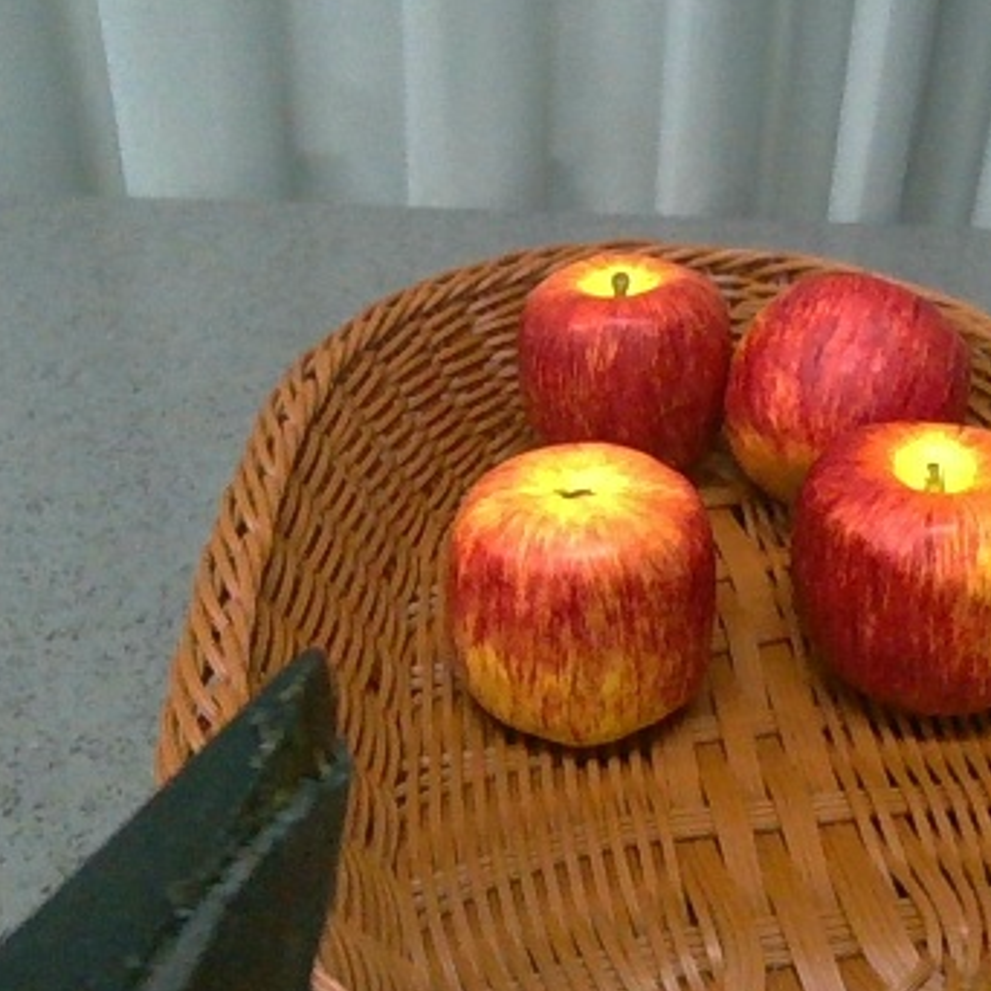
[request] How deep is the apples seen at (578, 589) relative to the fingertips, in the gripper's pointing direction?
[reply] ~4.8 in
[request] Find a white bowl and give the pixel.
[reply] Not in this picture
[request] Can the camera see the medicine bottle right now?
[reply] No
